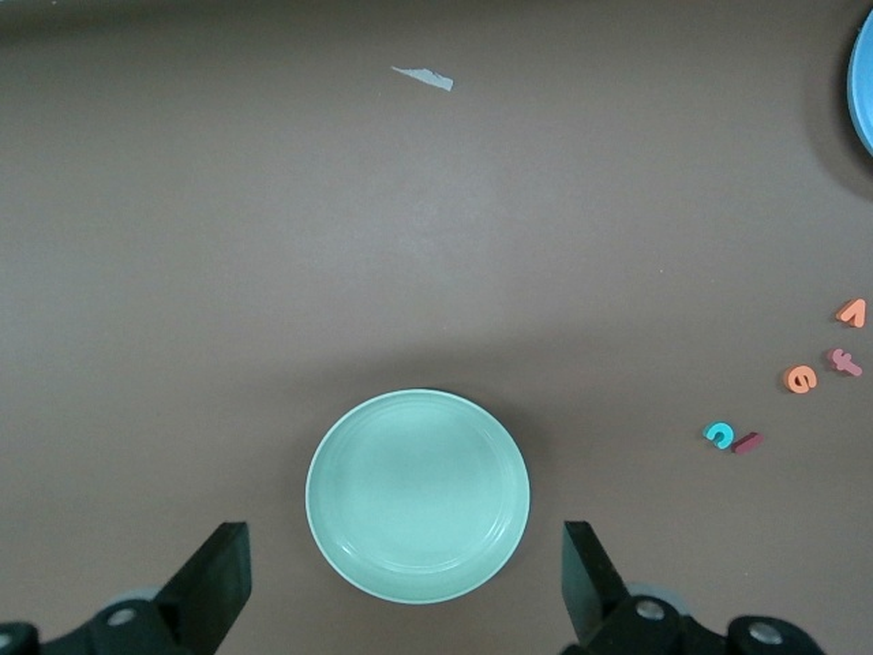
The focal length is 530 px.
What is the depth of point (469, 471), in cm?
48.3
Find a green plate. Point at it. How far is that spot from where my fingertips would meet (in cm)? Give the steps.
Where the fingertips would meet: at (407, 533), depth ≈ 16.4 cm
Green plate: at (419, 487), depth ≈ 48.5 cm
Forward = object depth - fingertip depth = 48.5 - 16.4 = 32.1 cm
Right of the fingertips ≈ -0.9 cm
Down from the fingertips ≈ 7.9 cm
Straight-line distance = sqrt(forward^2 + right^2 + down^2) = sqrt(32.1^2 + (-0.9)^2 + 7.9^2) = 33.1 cm
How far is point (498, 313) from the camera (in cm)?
47.5
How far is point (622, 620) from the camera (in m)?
0.102
